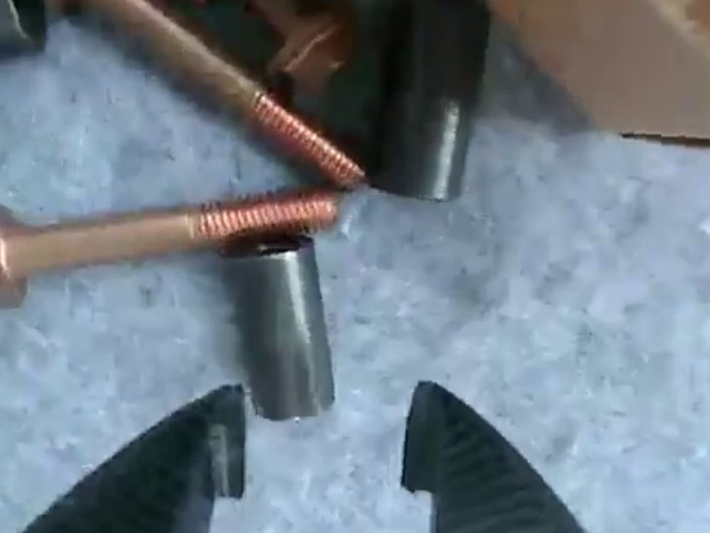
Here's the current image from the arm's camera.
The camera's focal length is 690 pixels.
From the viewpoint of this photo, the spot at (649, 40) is 87mm away.
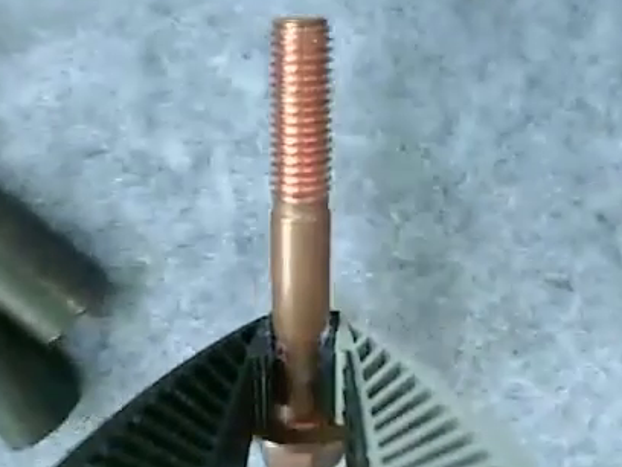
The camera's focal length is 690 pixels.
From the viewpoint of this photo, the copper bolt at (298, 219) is 109mm away.
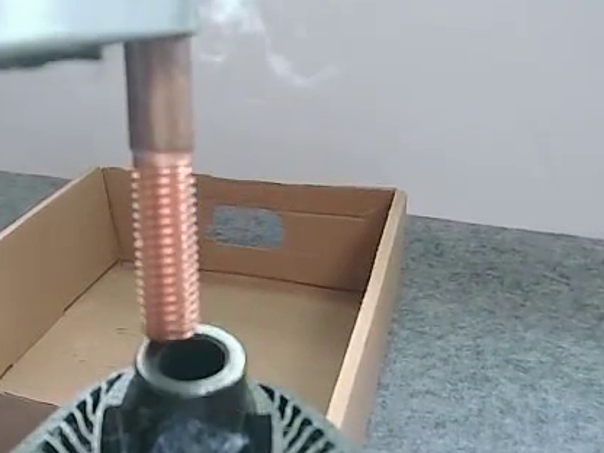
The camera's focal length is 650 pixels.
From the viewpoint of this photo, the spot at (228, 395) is 102mm away.
